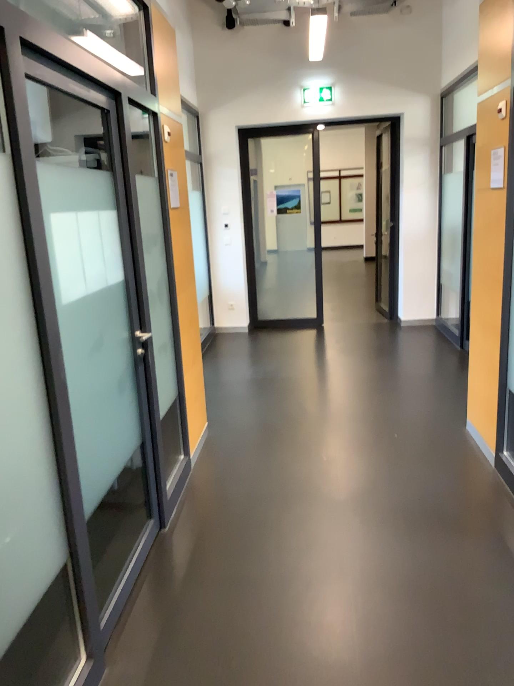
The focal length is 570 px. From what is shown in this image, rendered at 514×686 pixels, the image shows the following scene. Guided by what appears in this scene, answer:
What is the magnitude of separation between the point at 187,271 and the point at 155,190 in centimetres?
74

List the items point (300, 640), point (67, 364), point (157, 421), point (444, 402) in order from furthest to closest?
1. point (444, 402)
2. point (157, 421)
3. point (300, 640)
4. point (67, 364)

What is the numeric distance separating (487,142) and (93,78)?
7.41ft

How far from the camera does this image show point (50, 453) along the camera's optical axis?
1.72 metres

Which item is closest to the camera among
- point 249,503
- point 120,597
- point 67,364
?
point 67,364

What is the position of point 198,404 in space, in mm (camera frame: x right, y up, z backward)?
(-369, -442, -3664)

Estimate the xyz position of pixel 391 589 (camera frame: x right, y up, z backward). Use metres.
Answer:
(0.55, -1.04, -2.34)

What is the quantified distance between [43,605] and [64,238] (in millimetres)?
1477

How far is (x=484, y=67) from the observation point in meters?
3.19

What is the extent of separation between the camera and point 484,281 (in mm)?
3451

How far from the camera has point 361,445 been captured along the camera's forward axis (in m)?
3.74

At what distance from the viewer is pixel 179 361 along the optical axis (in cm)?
344

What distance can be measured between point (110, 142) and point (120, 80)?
291mm

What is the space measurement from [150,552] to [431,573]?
1.25m

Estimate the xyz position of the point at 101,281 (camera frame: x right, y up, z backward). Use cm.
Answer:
(-62, 22, -230)

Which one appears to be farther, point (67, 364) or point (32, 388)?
point (67, 364)

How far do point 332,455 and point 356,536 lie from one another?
898mm

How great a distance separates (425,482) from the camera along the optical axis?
3.20 m

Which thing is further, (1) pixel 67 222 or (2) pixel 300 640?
(2) pixel 300 640

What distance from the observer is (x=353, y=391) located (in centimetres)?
474

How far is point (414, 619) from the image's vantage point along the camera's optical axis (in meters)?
2.17

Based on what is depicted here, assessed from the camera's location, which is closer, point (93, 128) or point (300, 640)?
point (300, 640)

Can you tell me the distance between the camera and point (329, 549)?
8.66 feet
